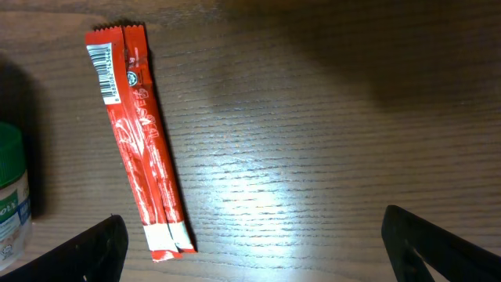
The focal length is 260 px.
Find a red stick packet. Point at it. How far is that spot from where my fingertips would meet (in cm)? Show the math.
Where the fingertips would meet: pixel (247, 233), depth ~ 9.5 cm
Red stick packet: pixel (117, 47), depth ~ 13.5 cm
Forward = object depth - fingertip depth = 13.5 - 9.5 = 4.0 cm
Right of the fingertips ~ -7.0 cm
Down from the fingertips ~ -8.5 cm
Total distance = sqrt(forward**2 + right**2 + down**2) = sqrt(4.0**2 + (-7.0)**2 + (-8.5)**2) = 11.7 cm
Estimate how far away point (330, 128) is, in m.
0.145
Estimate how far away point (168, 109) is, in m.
0.153
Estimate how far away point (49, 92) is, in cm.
15.8
